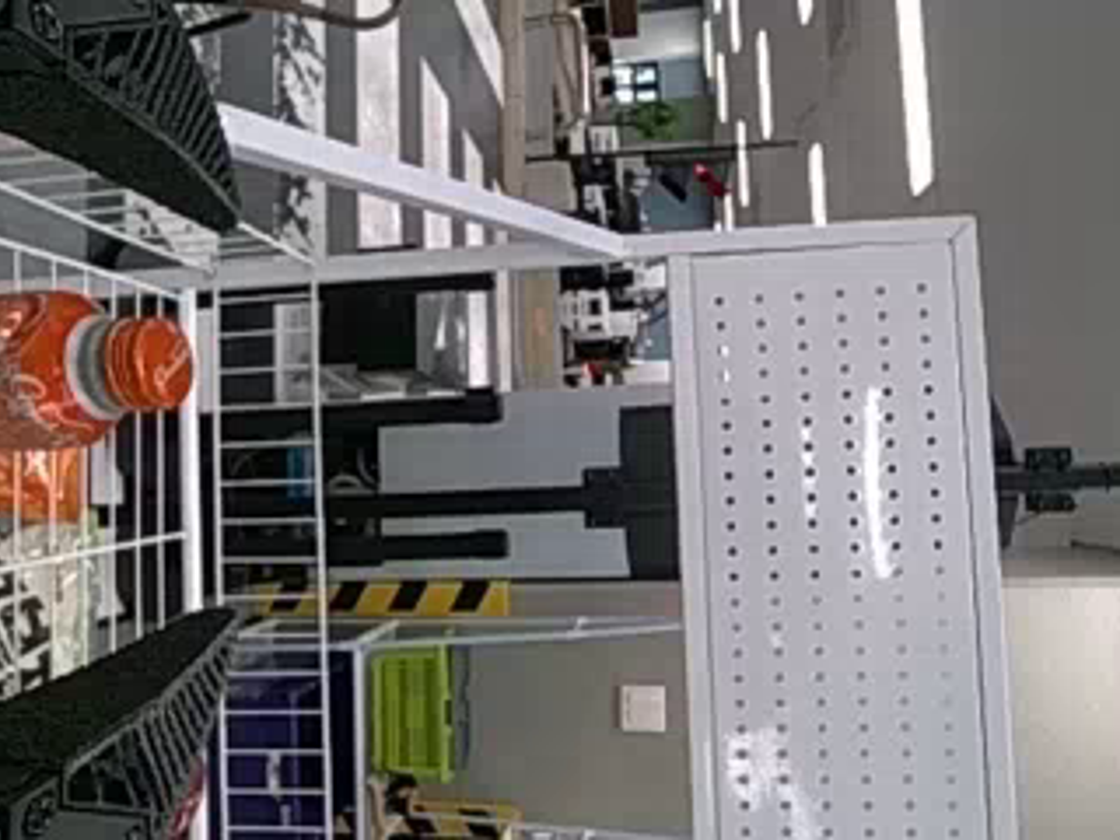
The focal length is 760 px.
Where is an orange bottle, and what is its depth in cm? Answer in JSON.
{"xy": [29, 369], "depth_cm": 28.6}
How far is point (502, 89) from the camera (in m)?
6.524
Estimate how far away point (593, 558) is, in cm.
221.7
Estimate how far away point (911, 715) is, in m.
0.466
